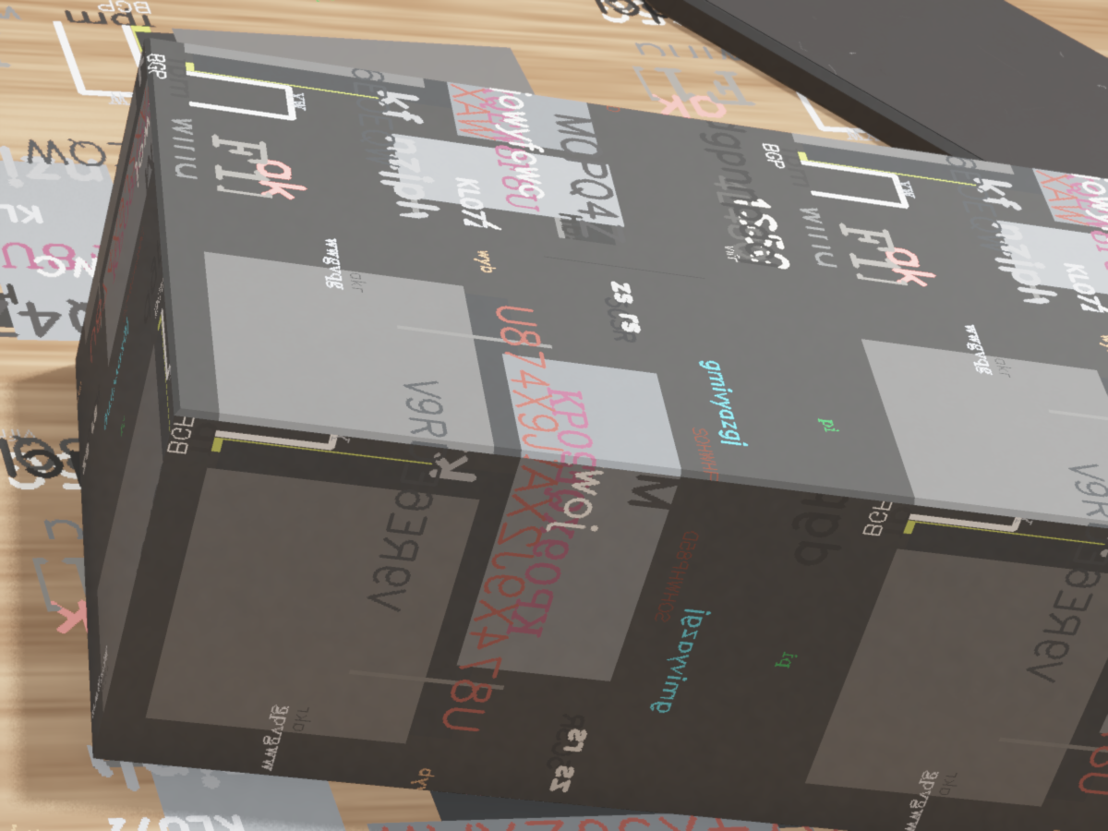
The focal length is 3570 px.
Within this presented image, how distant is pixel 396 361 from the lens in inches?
20.69

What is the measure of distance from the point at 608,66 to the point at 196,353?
253mm

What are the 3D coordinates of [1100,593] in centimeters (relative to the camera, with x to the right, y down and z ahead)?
(8.4, 2.7, 54.7)

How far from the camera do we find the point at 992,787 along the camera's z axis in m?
0.569

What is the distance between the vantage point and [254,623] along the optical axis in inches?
20.78

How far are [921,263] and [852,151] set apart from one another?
33 millimetres

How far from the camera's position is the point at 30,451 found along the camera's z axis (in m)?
0.597

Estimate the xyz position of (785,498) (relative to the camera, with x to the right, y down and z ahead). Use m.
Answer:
(0.034, 0.012, 0.527)

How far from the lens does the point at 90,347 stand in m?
0.601

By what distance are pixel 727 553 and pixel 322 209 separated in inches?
3.30

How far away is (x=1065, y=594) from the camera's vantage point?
1.790 feet

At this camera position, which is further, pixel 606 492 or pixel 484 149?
pixel 484 149

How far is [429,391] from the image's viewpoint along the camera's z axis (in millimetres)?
522

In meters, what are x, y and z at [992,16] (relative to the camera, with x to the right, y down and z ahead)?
(0.098, -0.089, 0.796)

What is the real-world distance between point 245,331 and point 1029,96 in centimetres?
29.4

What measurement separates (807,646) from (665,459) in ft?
0.141

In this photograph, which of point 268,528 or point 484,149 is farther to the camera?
point 484,149

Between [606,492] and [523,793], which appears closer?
[606,492]

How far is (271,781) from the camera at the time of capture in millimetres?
547

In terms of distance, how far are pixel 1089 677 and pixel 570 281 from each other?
0.334ft

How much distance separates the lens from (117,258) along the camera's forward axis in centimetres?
58.1
